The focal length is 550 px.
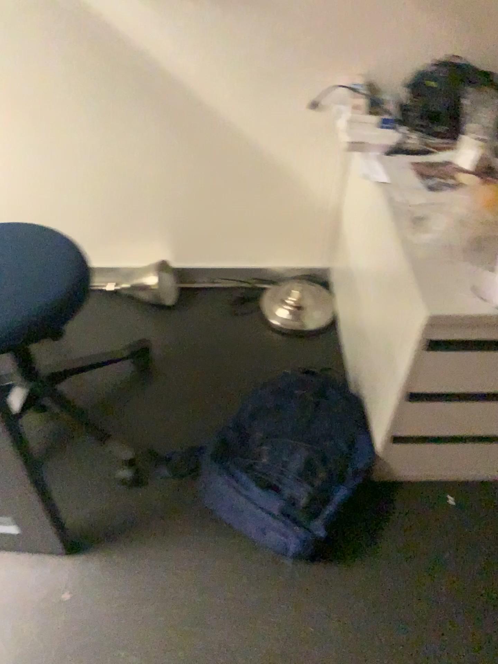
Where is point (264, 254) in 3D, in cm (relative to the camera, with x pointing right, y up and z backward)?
(6, 24, -191)

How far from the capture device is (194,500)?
1.40 m

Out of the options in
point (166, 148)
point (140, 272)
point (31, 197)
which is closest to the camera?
point (166, 148)

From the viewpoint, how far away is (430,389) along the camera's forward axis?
1169mm

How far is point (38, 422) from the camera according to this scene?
1.46m

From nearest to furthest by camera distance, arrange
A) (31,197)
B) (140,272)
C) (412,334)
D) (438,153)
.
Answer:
(412,334)
(438,153)
(31,197)
(140,272)

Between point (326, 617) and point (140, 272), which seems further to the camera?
point (140, 272)

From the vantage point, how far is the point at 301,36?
1.42 meters

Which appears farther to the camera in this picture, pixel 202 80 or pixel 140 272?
pixel 140 272

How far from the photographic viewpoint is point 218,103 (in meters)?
1.54

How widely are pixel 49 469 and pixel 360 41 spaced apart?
1.37 m

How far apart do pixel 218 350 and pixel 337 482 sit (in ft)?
2.07

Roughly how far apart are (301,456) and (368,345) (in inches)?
16.4

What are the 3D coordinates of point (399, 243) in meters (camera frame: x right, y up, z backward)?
(0.32, 0.17, -1.18)

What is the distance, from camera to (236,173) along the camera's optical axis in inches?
66.6

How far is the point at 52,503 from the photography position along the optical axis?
1264mm

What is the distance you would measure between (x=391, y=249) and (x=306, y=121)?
564mm

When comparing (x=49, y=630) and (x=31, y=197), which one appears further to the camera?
(x=31, y=197)

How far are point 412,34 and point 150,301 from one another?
1.11 metres

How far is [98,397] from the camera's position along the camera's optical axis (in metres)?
1.61

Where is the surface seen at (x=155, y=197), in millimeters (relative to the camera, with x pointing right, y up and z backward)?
(-291, 403, -1749)

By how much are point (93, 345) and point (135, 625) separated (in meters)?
0.85

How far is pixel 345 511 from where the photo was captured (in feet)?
4.16
